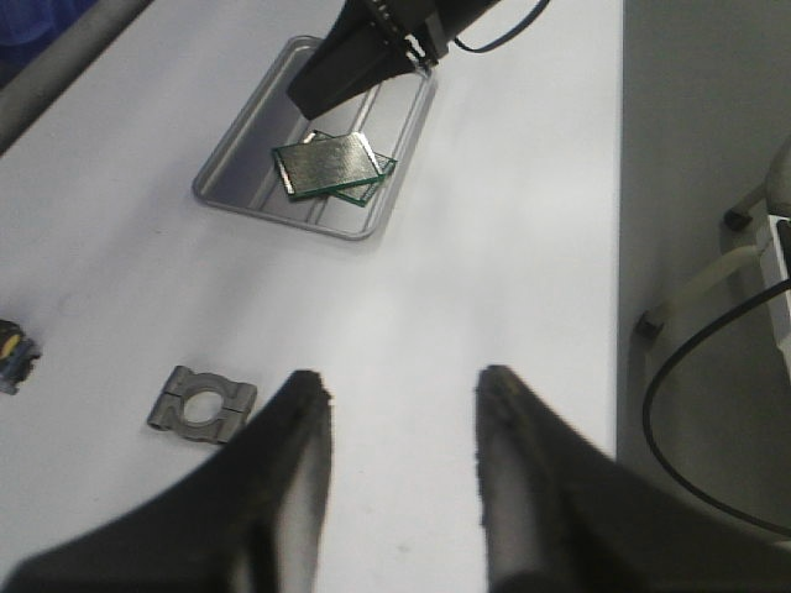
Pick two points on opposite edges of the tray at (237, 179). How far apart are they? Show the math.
True span ≈ 15.2 cm
Edge pixels: (239, 114), (406, 166)
Apparent span = √((406 − 239)² + (166 − 114)²) = 175 px
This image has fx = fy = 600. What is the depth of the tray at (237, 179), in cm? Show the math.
Depth = focal length × true span ÷ apparent span = 600 × 15.2 ÷ 175 = 52.1 cm
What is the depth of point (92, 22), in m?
0.56
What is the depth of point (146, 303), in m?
0.41
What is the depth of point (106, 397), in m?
0.37
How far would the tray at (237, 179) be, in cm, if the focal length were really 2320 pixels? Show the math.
Depth = focal length × true span ÷ apparent span = 2320 × 15.2 ÷ 175 = 201.5 cm
